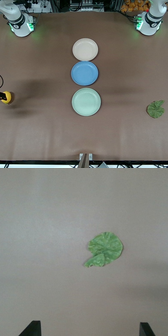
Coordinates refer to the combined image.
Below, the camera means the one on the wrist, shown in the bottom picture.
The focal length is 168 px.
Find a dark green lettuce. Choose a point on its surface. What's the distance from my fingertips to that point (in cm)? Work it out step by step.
Where the fingertips would meet: pixel (90, 330), depth ≈ 16.4 cm
Dark green lettuce: pixel (106, 249), depth ≈ 58.1 cm
Ahead = object depth - fingertip depth = 58.1 - 16.4 = 41.7 cm
Right of the fingertips ≈ 2.9 cm
Down from the fingertips ≈ -12.3 cm
Total distance = √(ahead² + right² + down²) = √(41.7² + 2.9² + (-12.3)²) = 43.6 cm
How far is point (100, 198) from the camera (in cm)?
56.9
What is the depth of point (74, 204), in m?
0.58
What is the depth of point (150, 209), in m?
0.57
